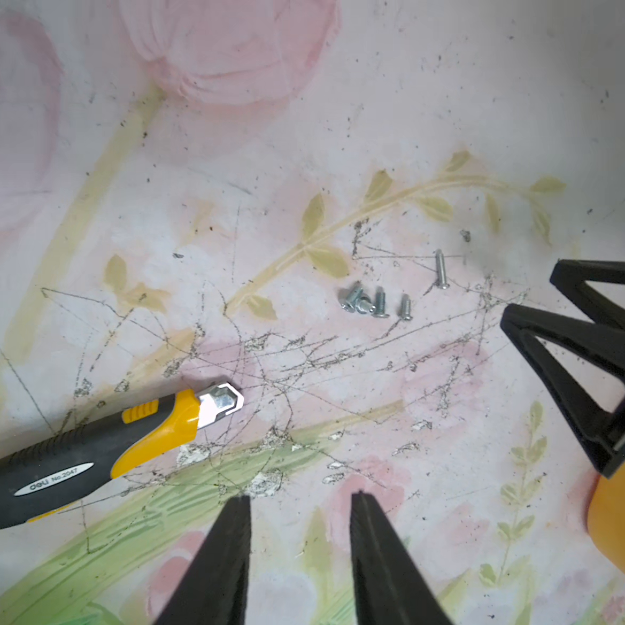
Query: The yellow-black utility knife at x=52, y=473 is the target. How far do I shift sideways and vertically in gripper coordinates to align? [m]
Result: left: 0.129 m; down: 0.065 m
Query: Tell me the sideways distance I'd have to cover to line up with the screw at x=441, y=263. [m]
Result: right: 0.094 m
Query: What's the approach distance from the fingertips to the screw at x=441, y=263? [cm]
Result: about 16.9 cm
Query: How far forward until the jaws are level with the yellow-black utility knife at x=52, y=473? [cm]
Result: about 7.0 cm
